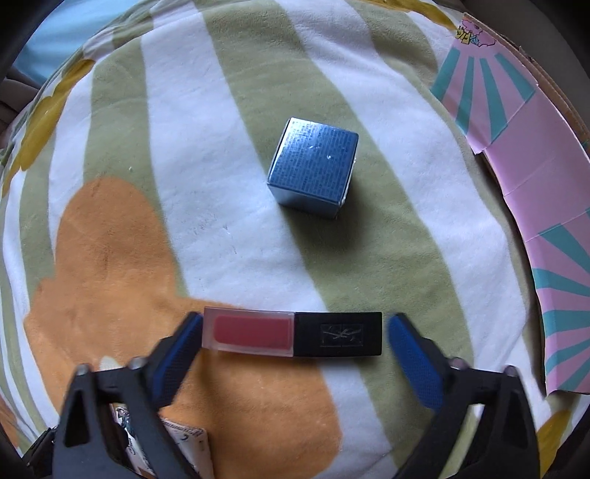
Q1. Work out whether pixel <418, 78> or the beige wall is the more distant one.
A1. I can't find the beige wall in this picture.

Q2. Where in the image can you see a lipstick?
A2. <292, 333>

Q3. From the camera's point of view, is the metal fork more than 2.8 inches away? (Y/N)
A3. This photo doesn't show any metal fork.

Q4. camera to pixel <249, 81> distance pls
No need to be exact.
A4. Approximately 5 inches.

